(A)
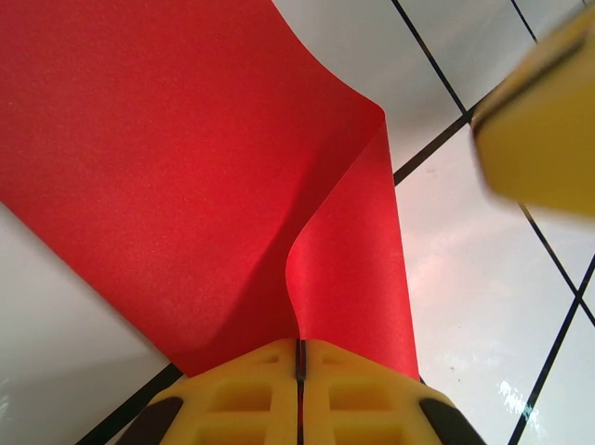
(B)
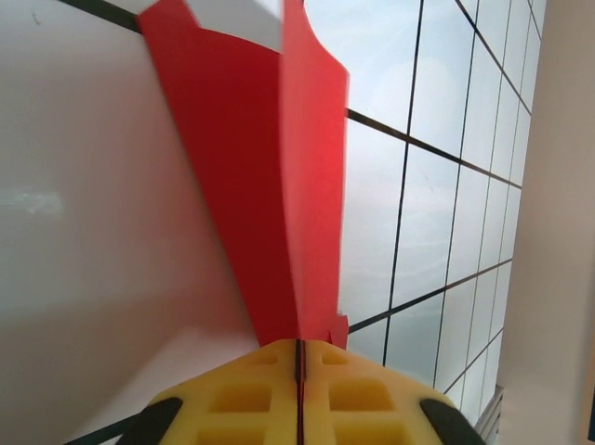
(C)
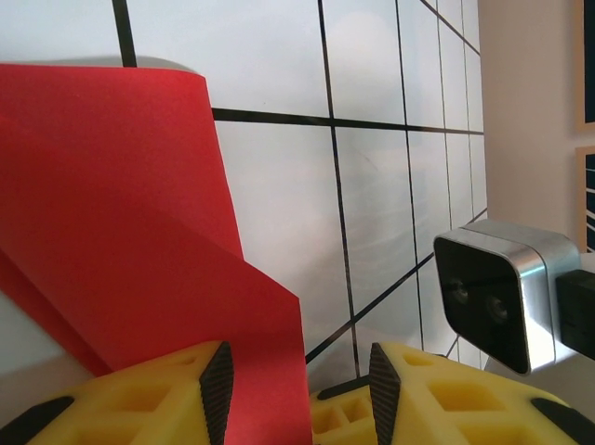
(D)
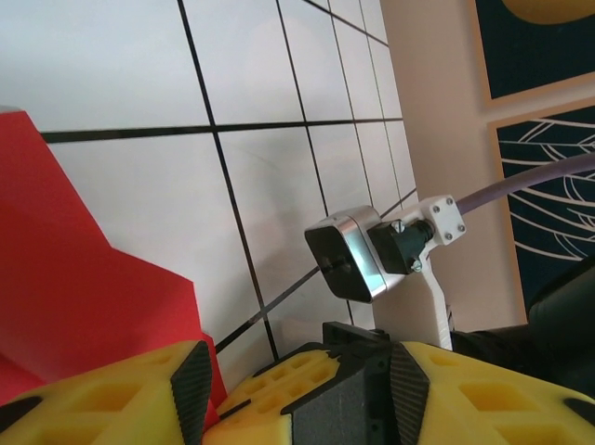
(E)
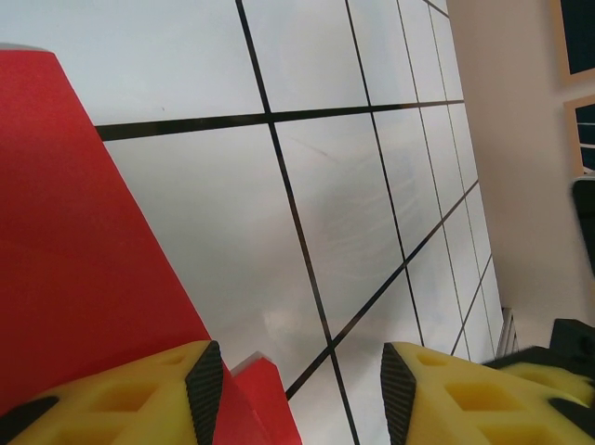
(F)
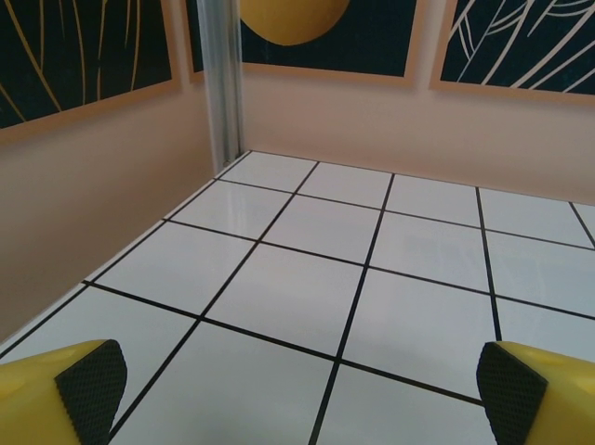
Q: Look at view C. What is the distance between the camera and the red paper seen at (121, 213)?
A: Depth: 0.088 m.
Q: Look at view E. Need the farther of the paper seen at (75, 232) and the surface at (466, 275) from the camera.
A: The surface at (466, 275) sits farther back.
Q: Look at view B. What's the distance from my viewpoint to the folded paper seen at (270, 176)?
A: About 0.113 m.
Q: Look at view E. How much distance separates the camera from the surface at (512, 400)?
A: 0.064 m, roughly.
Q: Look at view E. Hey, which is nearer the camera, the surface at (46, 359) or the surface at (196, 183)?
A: The surface at (46, 359) is nearer.
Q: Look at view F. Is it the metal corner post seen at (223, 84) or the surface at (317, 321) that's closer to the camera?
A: It looks like the surface at (317, 321) is nearer.
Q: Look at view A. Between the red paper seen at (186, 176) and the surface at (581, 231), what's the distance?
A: Looks like 0.197 m.
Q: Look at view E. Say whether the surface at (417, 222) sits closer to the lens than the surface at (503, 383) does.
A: no
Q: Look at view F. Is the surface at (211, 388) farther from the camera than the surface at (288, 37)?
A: no
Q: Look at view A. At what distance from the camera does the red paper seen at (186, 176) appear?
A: Maybe 0.095 m.
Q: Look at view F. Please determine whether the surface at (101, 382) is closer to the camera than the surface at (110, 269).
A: yes
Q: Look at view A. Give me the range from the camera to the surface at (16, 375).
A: I'd estimate 0.071 m.
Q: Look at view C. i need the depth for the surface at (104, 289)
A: Roughly 0.086 m.
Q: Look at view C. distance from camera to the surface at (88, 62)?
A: About 0.086 m.
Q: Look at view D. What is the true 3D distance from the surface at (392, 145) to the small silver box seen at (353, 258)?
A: About 0.335 m.
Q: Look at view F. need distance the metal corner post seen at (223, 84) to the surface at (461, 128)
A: It's about 0.306 m.
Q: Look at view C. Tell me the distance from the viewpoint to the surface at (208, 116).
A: I'd estimate 0.109 m.
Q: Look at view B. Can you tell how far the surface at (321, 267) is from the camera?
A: I'd estimate 0.149 m.
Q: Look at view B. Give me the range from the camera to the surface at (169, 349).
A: Estimated at 0.102 m.
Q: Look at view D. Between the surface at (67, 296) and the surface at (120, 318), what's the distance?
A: My estimate is 0.020 m.
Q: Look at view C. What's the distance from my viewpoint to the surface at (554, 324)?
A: Approximately 0.107 m.
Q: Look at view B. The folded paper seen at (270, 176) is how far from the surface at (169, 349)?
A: They're about 0.058 m apart.
